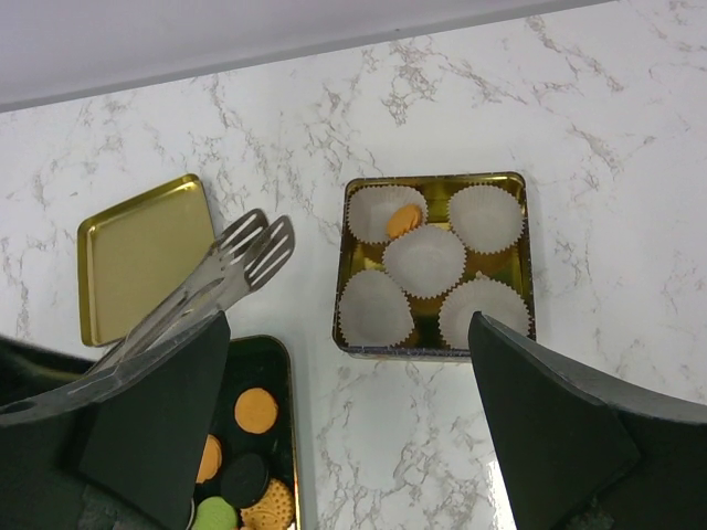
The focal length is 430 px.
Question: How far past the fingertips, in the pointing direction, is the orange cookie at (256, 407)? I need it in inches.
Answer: 3.3 in

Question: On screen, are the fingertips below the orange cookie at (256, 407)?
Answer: no

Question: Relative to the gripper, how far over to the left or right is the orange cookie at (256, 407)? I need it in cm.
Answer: 8.8 cm to the left

